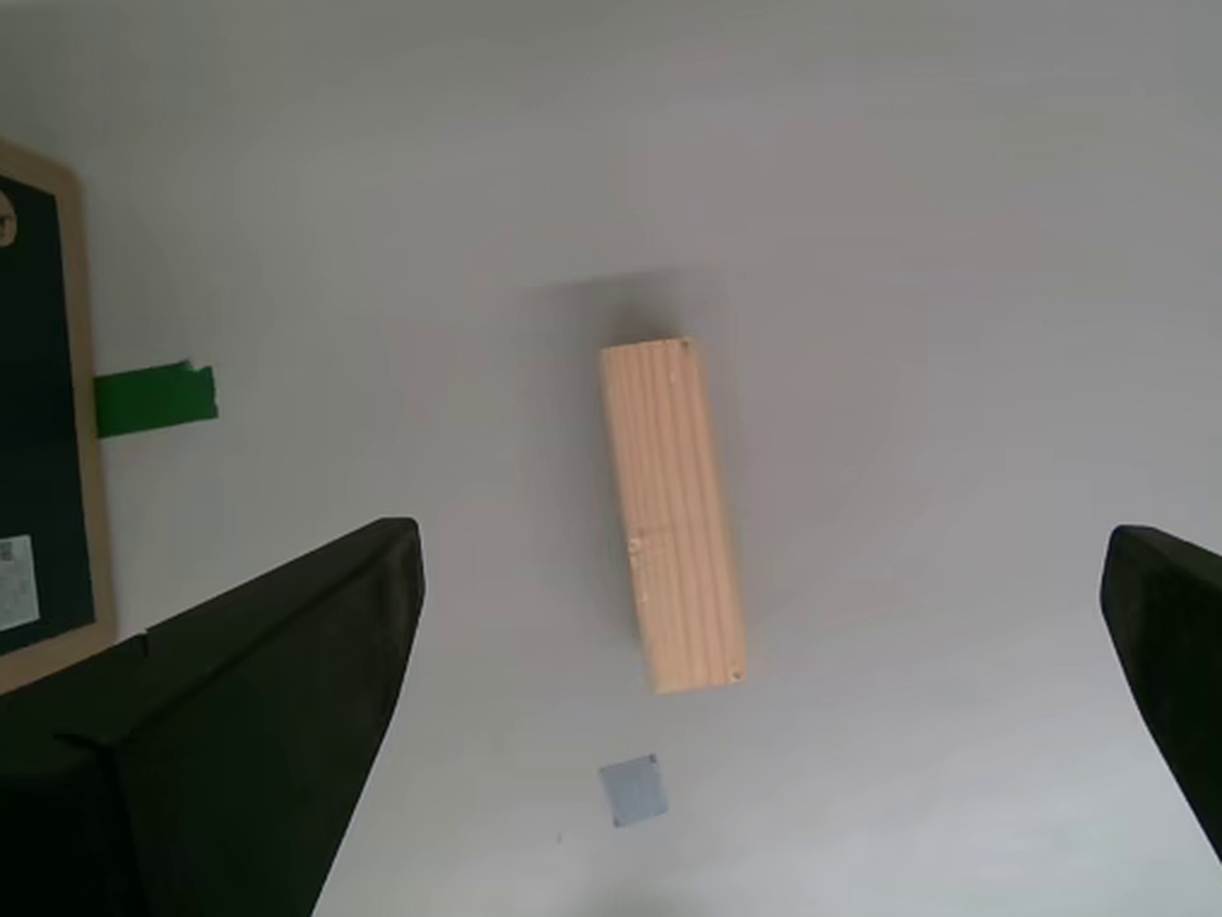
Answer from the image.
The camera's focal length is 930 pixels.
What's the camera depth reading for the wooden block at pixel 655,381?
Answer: Its depth is about 328 mm.
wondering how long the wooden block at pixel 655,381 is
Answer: Estimated 123 mm.
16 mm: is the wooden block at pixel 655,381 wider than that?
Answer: yes
